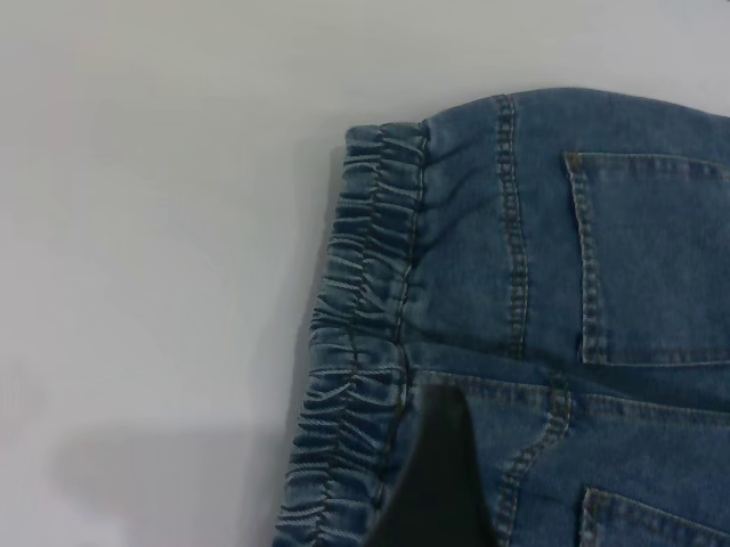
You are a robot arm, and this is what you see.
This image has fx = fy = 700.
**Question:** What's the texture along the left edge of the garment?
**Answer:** It's gathered into tight ruffled puckers with stitching running along it.

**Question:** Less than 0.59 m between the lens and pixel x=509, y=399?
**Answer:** Yes

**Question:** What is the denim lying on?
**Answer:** a plain whitish surface

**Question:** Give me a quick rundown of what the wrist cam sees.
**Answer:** A blue denim garment with a gathered elastic waist lies on a plain whitish surface, running off the right and bottom of the frame. Two patch pockets are partly in view. A blurry dark shape, probably part of the gripper, pokes in at the bottom.

